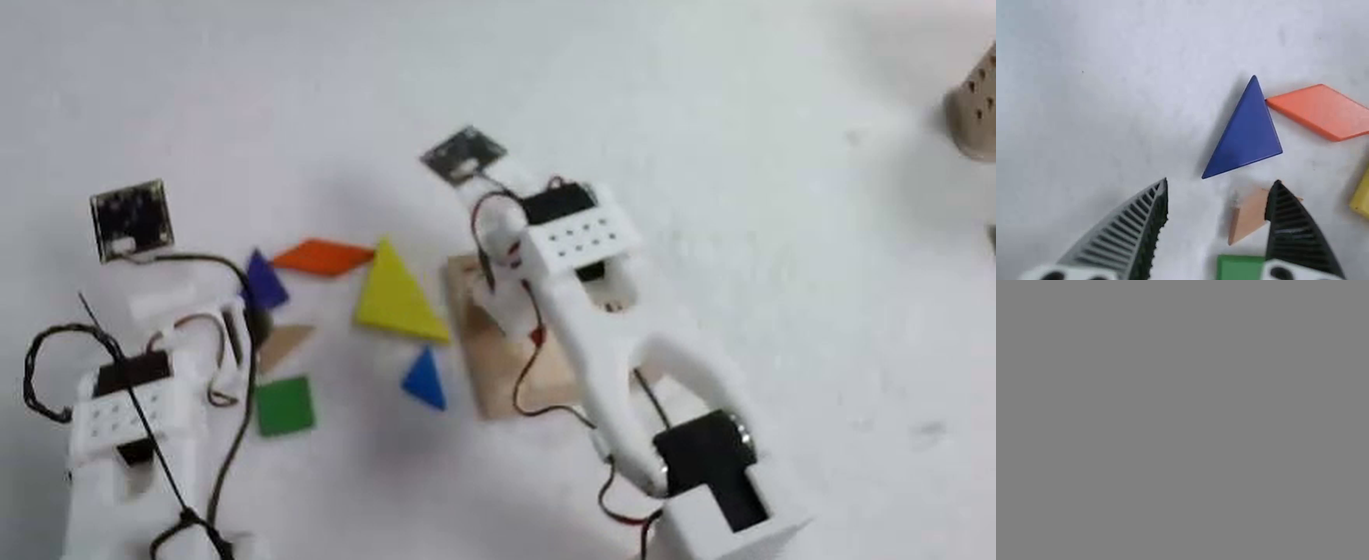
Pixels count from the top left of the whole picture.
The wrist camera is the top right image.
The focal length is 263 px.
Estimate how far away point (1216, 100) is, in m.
0.148
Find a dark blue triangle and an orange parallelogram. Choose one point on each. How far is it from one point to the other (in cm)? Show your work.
Dark blue triangle: pixel (1246, 134), depth ≈ 13.9 cm
Orange parallelogram: pixel (1322, 111), depth ≈ 14.4 cm
Difference across the image ≈ 4.4 cm
Depth difference = 14.4 - 13.9 = 0.5 cm
Total distance = √(difference across the image² + depth difference²) = √(4.4² + 0.5²) = 4.4 cm
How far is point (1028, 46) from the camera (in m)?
0.150
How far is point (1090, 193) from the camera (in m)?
0.143
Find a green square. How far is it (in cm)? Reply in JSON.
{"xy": [1238, 268], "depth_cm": 13.7}
